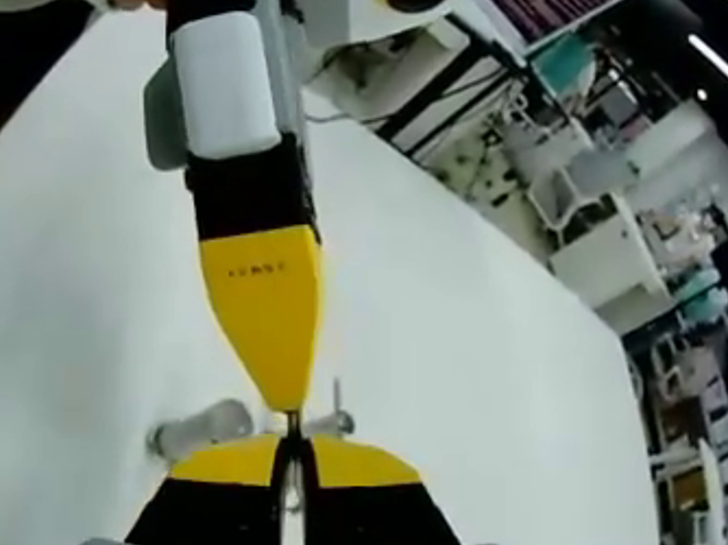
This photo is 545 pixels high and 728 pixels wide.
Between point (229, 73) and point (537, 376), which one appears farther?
point (537, 376)

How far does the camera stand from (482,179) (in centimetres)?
273.7

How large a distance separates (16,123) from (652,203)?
6.166m

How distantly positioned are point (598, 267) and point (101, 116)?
11.691 ft

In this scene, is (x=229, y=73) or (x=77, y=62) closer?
(x=229, y=73)

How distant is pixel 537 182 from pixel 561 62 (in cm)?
95.8

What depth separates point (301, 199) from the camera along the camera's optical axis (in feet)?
0.323

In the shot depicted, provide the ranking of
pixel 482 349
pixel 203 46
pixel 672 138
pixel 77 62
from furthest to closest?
1. pixel 672 138
2. pixel 482 349
3. pixel 77 62
4. pixel 203 46

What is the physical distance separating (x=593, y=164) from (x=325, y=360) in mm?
2857

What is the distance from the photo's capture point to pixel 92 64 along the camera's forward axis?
0.885 ft

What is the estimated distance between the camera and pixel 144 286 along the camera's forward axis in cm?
23.2

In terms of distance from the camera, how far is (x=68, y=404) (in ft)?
0.568

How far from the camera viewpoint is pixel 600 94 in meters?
5.138

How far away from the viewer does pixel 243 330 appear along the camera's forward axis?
0.335 ft

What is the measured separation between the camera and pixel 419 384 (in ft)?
1.199

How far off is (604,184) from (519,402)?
2.466 m

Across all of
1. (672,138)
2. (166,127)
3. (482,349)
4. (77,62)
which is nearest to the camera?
(166,127)

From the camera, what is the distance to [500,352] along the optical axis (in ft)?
1.633

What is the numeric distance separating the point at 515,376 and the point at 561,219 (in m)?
2.090

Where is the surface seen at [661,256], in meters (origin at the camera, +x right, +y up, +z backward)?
(3.011, 0.093, -3.948)

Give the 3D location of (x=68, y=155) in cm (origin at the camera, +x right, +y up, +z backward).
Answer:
(-17.3, 6.8, -22.7)

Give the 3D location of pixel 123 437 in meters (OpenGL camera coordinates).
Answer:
(-0.109, -0.080, -0.186)
